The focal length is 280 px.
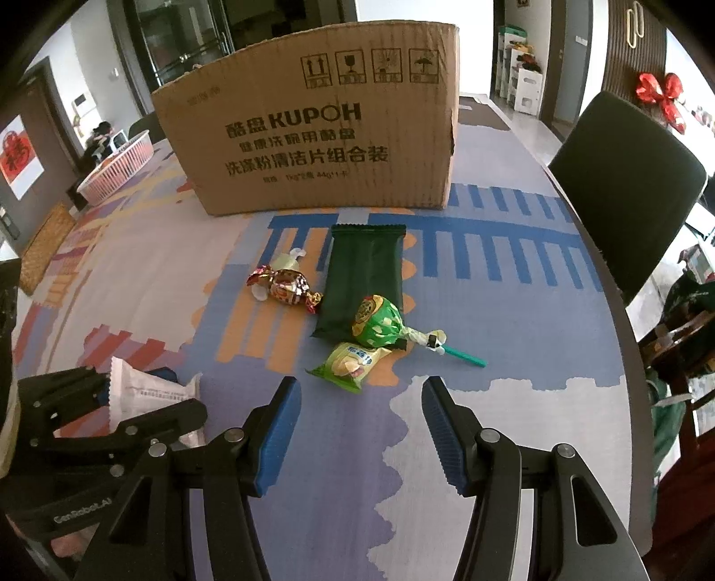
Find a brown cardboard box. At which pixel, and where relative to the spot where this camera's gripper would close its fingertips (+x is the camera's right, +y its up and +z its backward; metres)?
[322, 134], offset (-0.028, 0.154, -0.031)

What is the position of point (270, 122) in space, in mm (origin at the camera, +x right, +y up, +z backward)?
(-63, 128, -152)

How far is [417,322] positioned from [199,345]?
0.146 m

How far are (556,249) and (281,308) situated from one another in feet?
0.701

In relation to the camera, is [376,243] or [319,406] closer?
[319,406]

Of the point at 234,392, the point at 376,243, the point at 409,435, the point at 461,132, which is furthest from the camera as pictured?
the point at 461,132

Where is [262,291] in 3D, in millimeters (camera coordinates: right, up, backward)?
(-66, 11, -175)

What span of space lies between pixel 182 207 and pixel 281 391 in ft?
0.991

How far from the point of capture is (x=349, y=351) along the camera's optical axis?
13.7 cm

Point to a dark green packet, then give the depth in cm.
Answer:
(362, 277), 16.7 cm

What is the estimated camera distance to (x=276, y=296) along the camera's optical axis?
166mm

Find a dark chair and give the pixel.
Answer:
[626,188]

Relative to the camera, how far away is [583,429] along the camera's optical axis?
0.109 meters

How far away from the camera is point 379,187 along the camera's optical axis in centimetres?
19.7

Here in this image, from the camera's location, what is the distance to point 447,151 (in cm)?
15.9

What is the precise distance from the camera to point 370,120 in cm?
14.7

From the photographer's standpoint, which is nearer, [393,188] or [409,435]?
[409,435]

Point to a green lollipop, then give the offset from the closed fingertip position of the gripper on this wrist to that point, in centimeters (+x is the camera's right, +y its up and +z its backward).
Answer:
(380, 322), offset (0.8, 3.0, -0.1)

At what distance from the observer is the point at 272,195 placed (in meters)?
0.214

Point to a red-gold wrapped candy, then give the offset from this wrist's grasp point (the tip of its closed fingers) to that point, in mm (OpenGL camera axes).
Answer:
(288, 286), offset (-44, 49, -31)

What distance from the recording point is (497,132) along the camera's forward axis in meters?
0.300

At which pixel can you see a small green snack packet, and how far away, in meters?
(351, 364), 0.130 meters

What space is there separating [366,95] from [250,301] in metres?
0.156
